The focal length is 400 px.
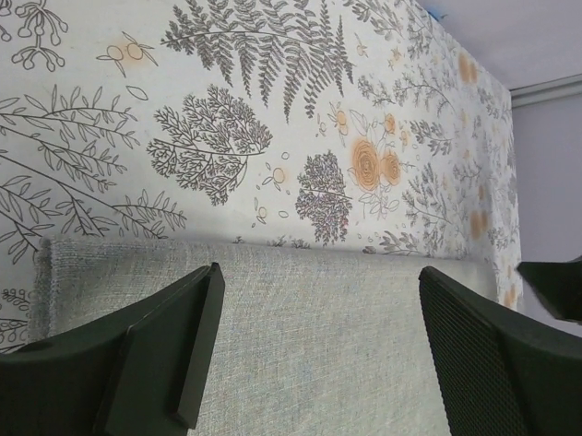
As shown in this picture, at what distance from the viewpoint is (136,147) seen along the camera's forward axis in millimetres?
171

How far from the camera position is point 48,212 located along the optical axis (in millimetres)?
146

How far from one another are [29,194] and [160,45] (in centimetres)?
8.6

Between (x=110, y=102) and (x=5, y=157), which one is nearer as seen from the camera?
(x=5, y=157)

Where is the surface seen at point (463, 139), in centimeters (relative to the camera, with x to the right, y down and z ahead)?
(21.3, -9.7, 47.2)

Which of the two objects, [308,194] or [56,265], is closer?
[56,265]

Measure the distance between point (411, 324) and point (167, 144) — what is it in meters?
0.26

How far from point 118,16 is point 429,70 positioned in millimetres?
329

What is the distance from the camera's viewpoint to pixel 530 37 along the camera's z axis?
49.0cm

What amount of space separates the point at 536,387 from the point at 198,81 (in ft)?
0.60

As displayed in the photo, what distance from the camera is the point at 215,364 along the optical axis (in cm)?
19.2

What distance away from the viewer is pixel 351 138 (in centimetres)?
29.0

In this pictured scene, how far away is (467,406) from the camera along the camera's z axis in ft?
0.31

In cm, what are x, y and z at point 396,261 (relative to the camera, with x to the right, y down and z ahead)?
(8.9, 3.6, 32.7)

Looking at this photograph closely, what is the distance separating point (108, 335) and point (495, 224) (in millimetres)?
580

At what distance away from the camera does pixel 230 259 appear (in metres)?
0.20

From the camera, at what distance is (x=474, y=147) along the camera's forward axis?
1.649ft

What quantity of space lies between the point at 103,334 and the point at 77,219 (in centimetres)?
8.3

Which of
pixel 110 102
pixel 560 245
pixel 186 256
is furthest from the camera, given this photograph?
pixel 560 245

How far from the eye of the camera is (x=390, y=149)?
1.096ft

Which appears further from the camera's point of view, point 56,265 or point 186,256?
point 186,256

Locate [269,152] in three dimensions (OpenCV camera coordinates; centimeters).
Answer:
(-1.1, -3.7, 22.7)

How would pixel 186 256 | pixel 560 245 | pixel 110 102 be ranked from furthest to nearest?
pixel 560 245, pixel 186 256, pixel 110 102
